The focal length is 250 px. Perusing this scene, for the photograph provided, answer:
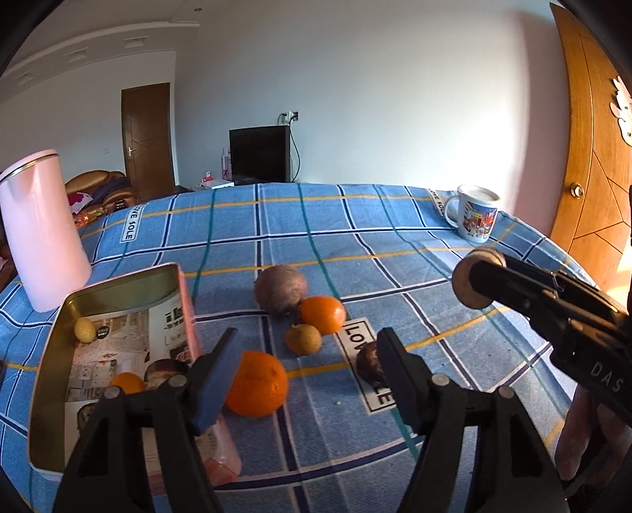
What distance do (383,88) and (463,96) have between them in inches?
17.52

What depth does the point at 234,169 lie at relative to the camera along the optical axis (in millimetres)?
2010

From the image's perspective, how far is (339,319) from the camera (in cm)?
20.1

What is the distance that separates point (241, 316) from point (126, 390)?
0.132 m

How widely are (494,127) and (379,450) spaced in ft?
4.198

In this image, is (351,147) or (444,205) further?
(351,147)

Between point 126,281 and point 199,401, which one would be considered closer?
point 199,401

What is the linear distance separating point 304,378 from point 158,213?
369 mm

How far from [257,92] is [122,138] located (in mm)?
2783

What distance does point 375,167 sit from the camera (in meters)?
1.325

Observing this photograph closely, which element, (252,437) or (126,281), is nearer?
(252,437)

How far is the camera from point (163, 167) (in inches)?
135.47

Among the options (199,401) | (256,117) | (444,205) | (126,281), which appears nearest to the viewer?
(199,401)

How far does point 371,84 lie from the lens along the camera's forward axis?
1.111 metres

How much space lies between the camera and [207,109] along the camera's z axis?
2361 mm

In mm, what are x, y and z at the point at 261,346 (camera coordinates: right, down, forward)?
(-46, 76, 192)

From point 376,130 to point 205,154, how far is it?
2356mm

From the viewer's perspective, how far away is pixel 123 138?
264.7cm

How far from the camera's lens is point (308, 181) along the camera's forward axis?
1.694 metres

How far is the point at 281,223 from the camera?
387 millimetres

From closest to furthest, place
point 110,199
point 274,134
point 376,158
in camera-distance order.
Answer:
point 376,158 → point 274,134 → point 110,199

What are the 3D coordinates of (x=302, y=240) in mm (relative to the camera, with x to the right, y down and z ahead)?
(-20, -25, 370)

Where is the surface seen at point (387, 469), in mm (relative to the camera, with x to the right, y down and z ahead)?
(46, 129, 102)
